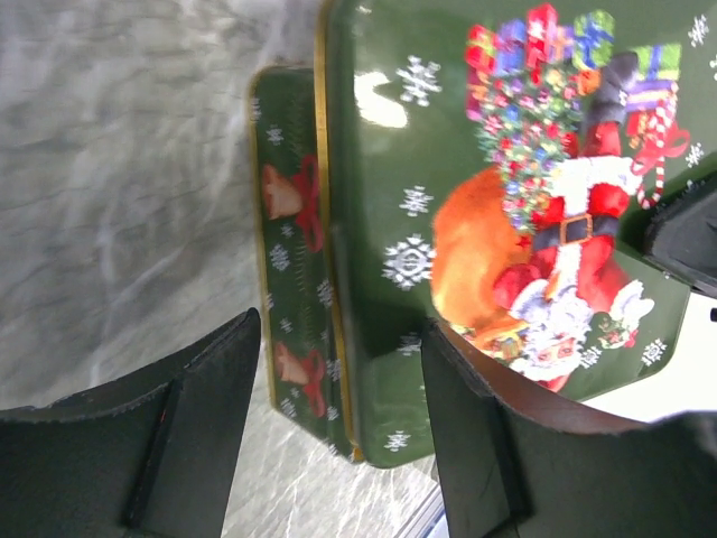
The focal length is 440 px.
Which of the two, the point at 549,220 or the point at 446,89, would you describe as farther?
the point at 549,220

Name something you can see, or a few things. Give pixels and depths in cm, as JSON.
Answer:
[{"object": "open tin", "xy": [288, 281], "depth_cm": 17.7}]

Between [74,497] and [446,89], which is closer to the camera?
[74,497]

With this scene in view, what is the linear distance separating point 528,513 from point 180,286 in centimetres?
13.9

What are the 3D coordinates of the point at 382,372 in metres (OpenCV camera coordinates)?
(0.009, 0.035, 0.151)

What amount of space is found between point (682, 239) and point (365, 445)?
0.485ft

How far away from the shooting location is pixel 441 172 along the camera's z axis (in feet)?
0.456

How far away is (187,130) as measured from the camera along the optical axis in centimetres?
14.8

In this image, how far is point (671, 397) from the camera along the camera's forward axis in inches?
29.99

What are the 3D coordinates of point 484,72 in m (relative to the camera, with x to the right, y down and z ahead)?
(0.040, -0.063, 0.137)

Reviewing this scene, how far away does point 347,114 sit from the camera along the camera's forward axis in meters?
0.121

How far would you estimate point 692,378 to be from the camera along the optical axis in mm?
726

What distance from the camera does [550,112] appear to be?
0.501 feet

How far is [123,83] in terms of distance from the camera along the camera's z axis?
12.9 cm

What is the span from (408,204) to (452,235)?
22mm

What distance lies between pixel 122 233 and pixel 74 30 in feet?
0.190

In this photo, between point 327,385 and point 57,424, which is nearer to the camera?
point 57,424

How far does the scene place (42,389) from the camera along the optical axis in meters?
0.136
